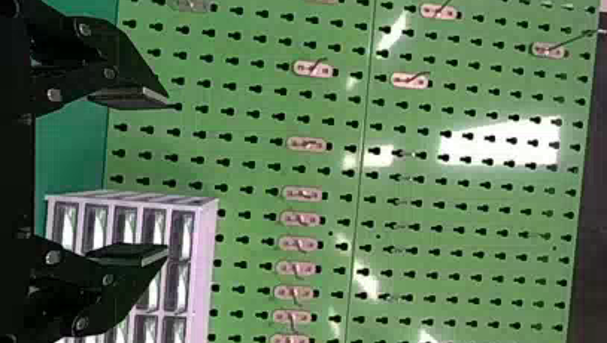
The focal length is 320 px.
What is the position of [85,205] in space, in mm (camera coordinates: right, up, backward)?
(-319, -49, -467)

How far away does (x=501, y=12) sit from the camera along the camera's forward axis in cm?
67.8

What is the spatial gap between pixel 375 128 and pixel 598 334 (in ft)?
2.49

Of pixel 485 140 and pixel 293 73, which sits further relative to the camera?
pixel 485 140

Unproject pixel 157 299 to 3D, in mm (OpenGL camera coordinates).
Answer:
(-218, -191, -476)

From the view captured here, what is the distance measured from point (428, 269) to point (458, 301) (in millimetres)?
99

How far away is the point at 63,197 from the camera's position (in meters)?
0.46

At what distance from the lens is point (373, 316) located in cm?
66.0

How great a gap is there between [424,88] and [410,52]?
7.8cm

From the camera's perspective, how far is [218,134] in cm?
63.0

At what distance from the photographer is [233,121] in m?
0.63

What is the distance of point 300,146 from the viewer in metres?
0.64

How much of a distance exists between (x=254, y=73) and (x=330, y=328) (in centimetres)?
53.6

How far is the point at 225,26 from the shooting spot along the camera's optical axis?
24.79 inches

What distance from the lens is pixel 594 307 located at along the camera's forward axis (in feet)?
2.54

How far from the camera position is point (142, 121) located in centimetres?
61.6

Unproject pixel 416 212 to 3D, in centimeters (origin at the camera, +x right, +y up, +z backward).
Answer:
(23.5, -8.5, -66.6)

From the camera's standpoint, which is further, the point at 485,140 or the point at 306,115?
the point at 485,140

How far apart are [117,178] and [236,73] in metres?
0.31

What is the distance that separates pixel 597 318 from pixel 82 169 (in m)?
1.18
